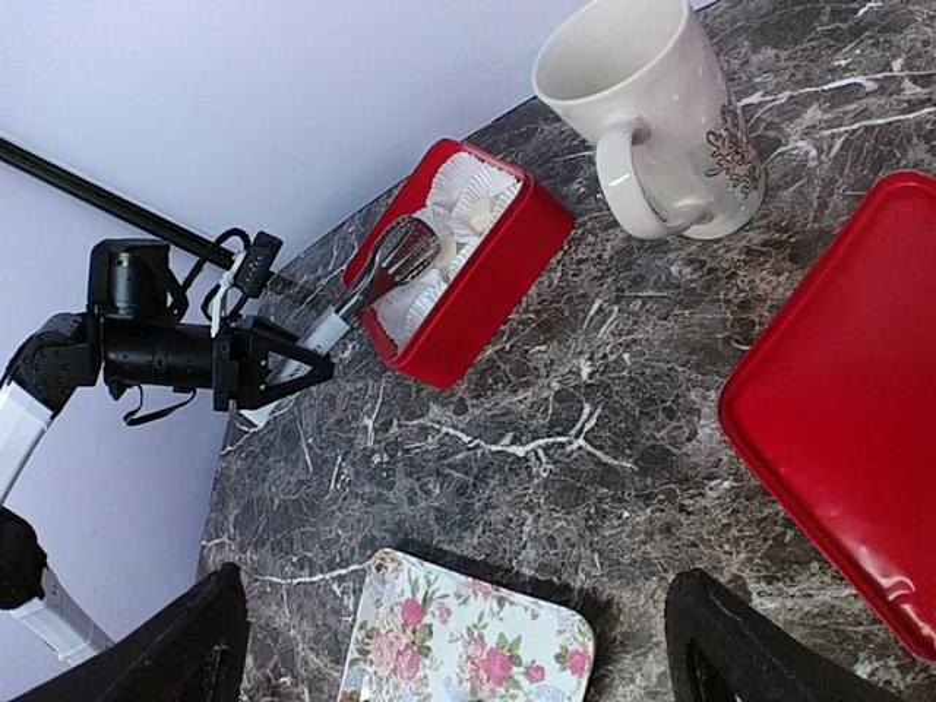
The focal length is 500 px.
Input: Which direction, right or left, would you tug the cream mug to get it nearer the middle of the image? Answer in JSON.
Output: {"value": "left"}
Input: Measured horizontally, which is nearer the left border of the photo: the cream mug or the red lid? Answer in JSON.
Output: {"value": "the cream mug"}
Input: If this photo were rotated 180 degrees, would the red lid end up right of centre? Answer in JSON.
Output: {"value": "no"}
